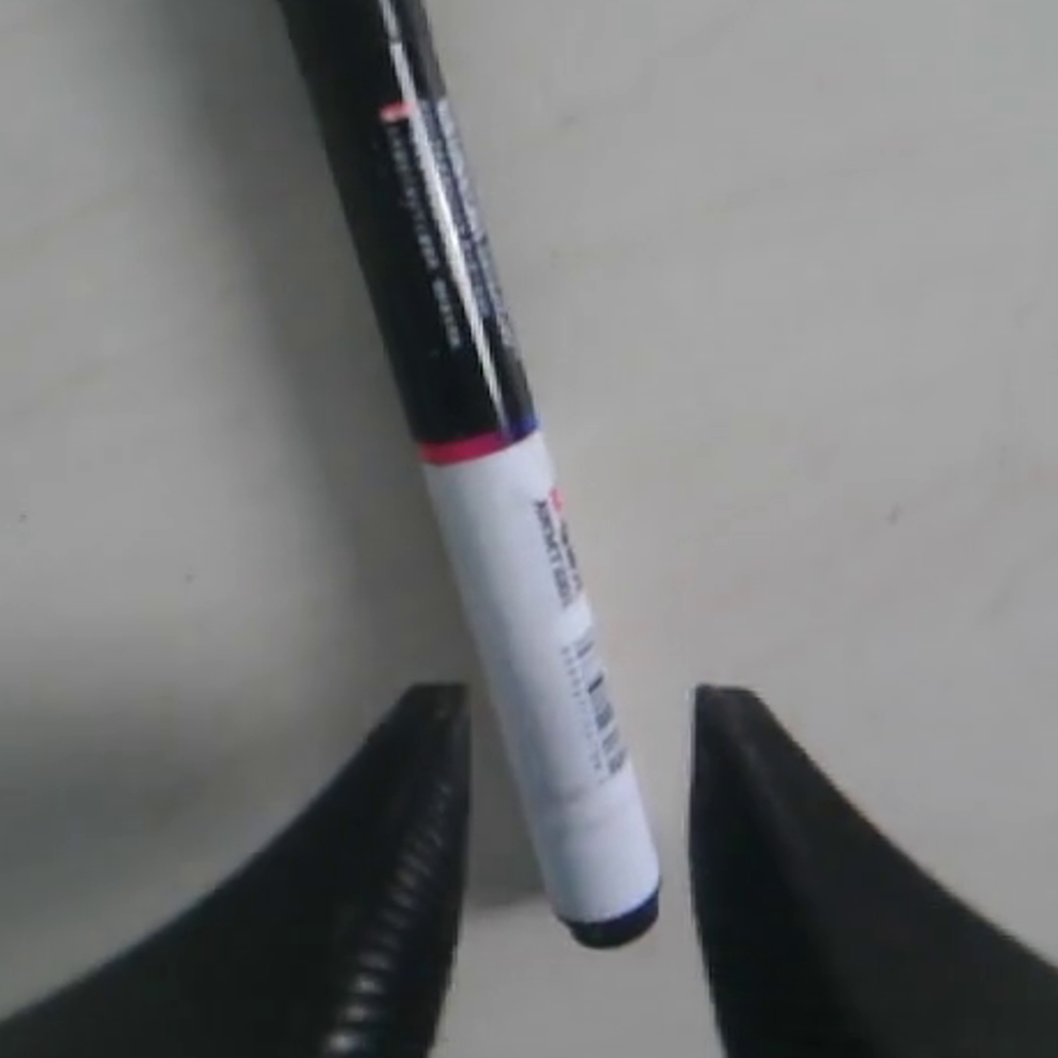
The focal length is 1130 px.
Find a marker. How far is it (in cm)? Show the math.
Pixel: (470, 382)
Endpoints: (423, 462), (538, 427)
Size in the image = √((538 - 423)² + (462 - 427)²) = 120 px
True size ≈ 1.3 cm
Distance from the camera = focal length · true size / size in the image = 1130 · 1.3 / 120 = 12.2 cm
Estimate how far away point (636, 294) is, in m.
0.135
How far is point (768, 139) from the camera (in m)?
0.132
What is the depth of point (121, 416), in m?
0.135
